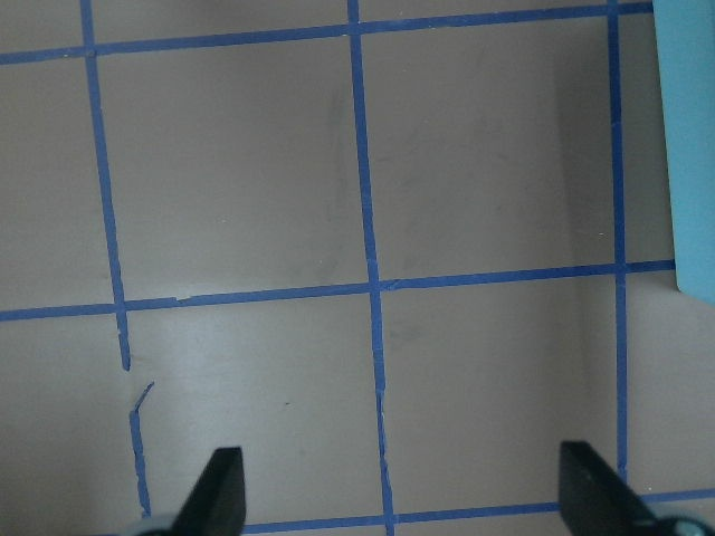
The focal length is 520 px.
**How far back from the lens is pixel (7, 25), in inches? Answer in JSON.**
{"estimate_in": 18.4}

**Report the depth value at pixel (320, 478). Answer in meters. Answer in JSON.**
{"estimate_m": 0.523}

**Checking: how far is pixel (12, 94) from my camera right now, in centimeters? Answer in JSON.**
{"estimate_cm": 47.6}

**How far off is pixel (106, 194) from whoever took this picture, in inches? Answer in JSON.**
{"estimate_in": 19.2}

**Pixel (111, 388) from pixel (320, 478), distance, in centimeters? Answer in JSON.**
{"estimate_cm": 22.6}

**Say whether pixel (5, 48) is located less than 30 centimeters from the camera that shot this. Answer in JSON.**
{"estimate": false}

